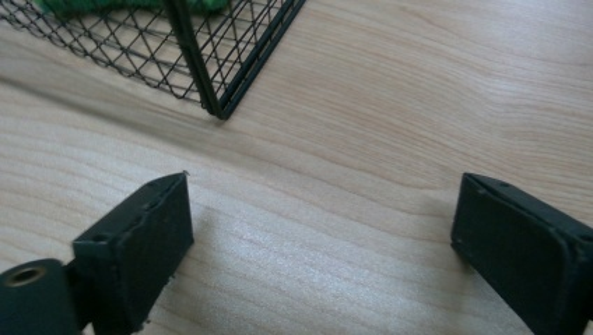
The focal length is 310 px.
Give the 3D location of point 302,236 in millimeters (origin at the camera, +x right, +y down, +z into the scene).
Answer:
(2, 23, 100)

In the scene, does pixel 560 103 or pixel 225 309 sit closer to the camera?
pixel 225 309

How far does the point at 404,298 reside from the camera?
0.298 ft

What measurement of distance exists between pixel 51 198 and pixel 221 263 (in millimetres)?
67

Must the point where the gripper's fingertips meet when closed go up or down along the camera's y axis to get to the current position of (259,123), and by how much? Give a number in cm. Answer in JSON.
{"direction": "up", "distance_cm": 2.4}

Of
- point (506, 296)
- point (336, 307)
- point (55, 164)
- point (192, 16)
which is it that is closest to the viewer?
point (506, 296)

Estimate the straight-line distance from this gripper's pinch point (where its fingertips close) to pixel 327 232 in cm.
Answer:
1.9

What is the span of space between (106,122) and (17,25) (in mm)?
83

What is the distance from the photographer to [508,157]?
0.113 m

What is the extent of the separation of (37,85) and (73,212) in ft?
0.225

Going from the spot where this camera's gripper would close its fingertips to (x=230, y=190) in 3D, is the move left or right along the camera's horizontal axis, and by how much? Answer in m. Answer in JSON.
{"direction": "left", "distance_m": 0.032}

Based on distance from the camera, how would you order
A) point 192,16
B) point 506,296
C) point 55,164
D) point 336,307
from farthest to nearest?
point 192,16 > point 55,164 > point 336,307 > point 506,296

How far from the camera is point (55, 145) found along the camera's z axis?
0.385ft

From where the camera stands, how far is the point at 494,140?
11.6 cm

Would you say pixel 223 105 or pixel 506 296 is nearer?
pixel 506 296

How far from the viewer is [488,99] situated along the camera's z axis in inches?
4.94

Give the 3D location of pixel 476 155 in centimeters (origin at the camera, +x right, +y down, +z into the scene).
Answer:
(6.7, -0.4, 11.3)

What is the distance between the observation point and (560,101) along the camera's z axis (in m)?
0.125

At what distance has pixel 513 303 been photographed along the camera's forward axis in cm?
6.6

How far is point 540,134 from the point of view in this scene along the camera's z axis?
0.385 feet

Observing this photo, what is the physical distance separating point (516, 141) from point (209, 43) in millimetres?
137

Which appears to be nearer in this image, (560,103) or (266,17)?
(560,103)

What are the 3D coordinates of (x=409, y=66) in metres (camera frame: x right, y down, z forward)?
(0.050, -0.045, 0.135)

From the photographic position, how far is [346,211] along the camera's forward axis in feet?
0.340

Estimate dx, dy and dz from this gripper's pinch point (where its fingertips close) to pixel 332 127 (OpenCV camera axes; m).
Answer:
(0.005, -0.022, 0.007)

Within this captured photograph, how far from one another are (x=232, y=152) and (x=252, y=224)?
29 mm

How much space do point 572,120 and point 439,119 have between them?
2.08 inches
